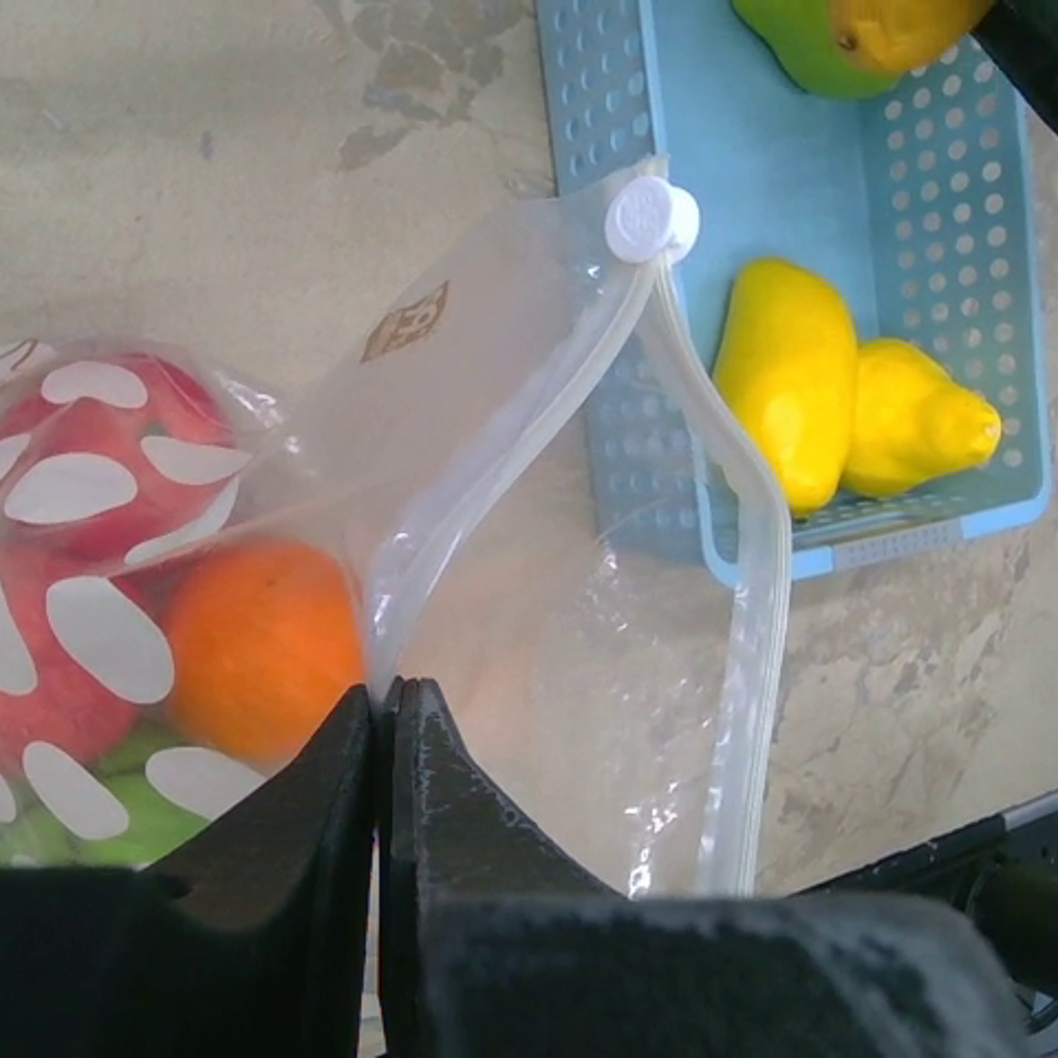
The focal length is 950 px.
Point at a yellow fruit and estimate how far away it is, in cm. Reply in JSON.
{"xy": [929, 424], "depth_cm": 42.5}
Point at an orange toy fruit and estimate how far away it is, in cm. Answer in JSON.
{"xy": [258, 616], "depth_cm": 20.8}
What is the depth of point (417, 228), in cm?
39.1
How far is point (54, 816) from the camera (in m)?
0.22
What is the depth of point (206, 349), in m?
0.35
